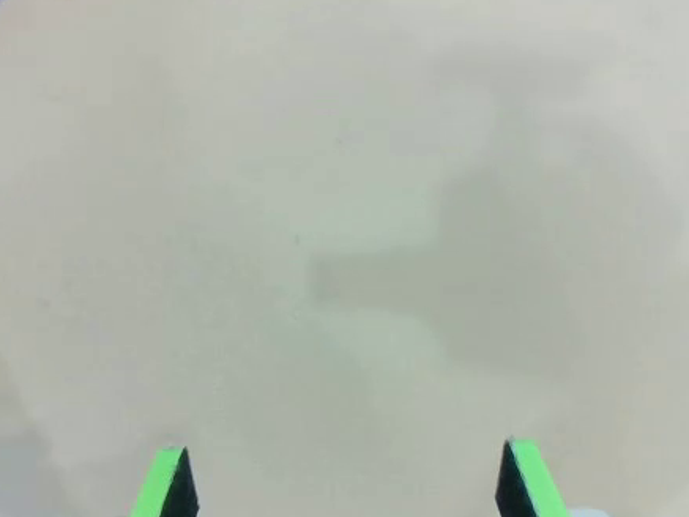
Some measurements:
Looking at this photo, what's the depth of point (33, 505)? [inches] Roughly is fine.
15
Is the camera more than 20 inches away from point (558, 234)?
no
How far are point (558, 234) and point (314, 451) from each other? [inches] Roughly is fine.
8
